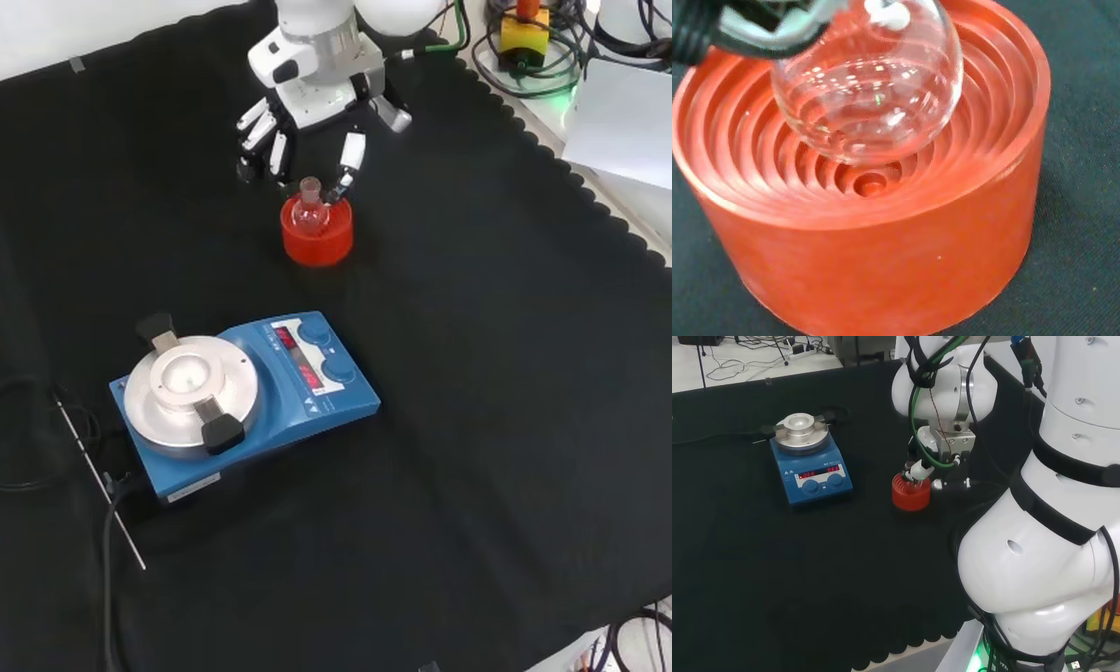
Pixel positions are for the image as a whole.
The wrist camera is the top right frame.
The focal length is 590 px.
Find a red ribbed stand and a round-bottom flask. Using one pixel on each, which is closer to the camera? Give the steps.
Red ribbed stand: at (865, 233), depth ≈ 12.0 cm
Round-bottom flask: at (870, 82), depth ≈ 14.0 cm
Comparison: 12.0 < 14.0
Closer: red ribbed stand
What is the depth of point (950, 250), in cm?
13.2
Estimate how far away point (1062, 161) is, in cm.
18.8
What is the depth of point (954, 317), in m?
0.152
